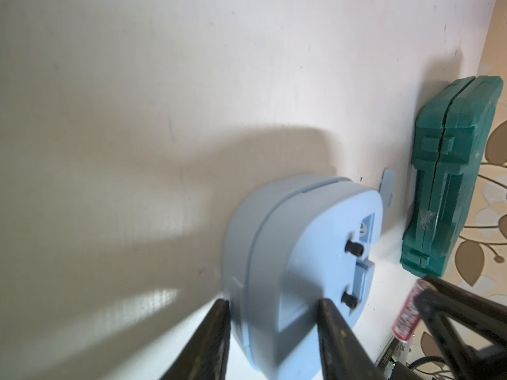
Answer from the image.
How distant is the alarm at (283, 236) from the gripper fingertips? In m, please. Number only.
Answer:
0.037
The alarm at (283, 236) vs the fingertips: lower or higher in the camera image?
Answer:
higher
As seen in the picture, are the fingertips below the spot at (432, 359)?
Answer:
no
